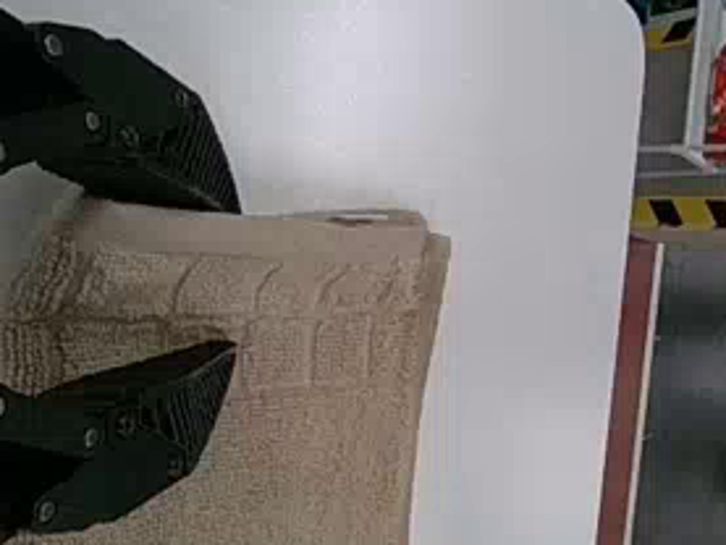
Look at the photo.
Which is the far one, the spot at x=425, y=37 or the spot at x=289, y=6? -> The spot at x=425, y=37 lies farther out.
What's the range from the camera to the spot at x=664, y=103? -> About 1.860 meters.
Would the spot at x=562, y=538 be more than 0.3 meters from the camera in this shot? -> Yes.
